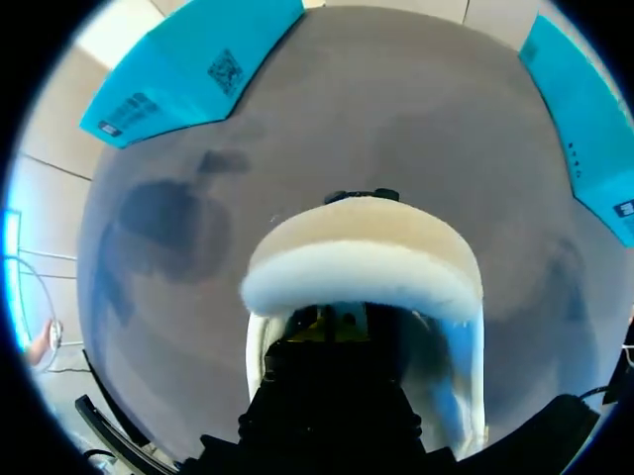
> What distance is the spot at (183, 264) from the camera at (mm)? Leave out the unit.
162
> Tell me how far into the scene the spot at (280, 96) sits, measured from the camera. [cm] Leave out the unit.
16.6
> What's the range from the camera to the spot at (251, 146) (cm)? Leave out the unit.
16.3
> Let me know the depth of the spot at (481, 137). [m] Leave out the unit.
0.134
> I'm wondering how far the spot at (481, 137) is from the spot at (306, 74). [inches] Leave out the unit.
7.3
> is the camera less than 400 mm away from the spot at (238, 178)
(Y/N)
Y
